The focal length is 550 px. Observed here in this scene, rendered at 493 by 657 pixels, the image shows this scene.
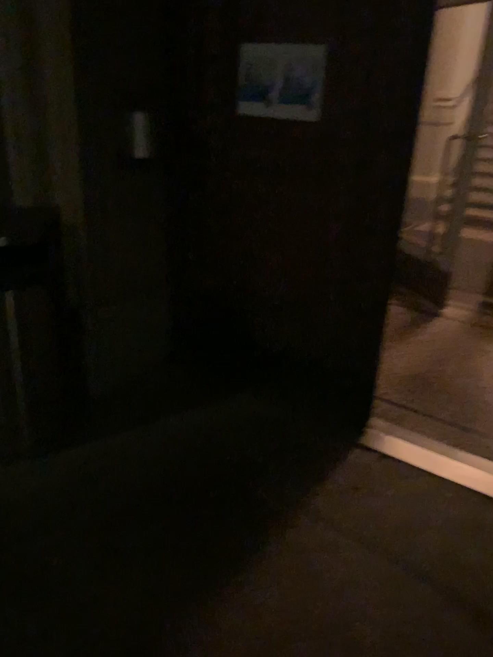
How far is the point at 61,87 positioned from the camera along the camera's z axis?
2.32 m

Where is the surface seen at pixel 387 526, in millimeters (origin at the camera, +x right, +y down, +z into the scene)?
(551, 794, 2123)

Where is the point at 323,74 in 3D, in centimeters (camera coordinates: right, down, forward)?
(32, -102, 225)

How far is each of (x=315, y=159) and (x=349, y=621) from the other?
5.85ft

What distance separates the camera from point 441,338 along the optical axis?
3809 mm

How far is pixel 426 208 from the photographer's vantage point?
398 cm

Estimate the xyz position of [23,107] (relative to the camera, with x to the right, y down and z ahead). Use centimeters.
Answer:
(-96, -92, 237)

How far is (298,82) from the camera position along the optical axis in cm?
233

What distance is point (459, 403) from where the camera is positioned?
3.05 meters

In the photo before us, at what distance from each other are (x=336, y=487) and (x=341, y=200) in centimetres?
123

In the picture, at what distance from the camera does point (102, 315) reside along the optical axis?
285 centimetres

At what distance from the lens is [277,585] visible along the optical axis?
185 cm

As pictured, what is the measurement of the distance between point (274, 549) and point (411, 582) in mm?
480

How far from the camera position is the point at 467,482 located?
2355 mm

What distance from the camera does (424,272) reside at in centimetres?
412

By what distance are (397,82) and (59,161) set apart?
1.46 meters
